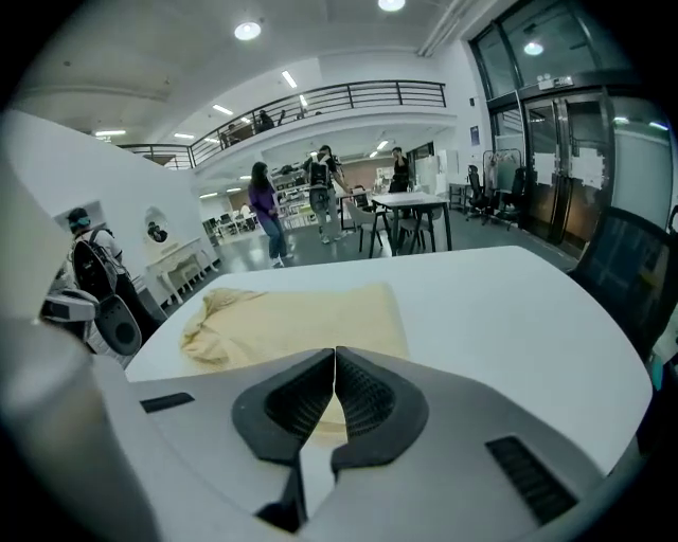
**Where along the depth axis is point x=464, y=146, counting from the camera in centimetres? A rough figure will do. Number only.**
283

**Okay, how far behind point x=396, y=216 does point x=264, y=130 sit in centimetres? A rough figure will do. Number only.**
216

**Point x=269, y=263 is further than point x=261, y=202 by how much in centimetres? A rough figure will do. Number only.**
54

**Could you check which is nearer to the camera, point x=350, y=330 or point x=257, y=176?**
point x=350, y=330

